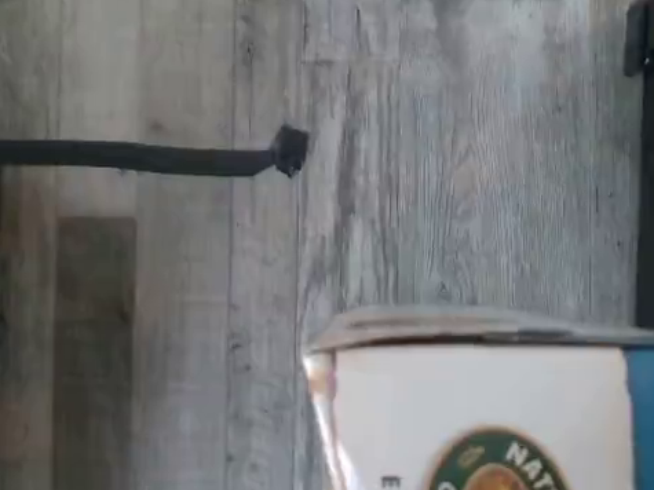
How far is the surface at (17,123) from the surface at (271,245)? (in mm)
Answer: 200 millimetres.
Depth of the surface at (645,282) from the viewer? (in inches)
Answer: 21.7 inches.
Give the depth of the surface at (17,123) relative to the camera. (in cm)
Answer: 59.1 centimetres.
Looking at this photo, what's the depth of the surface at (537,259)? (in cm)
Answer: 57.2 centimetres.
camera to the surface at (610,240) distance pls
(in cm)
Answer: 57.3 centimetres.
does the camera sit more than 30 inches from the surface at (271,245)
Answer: No.
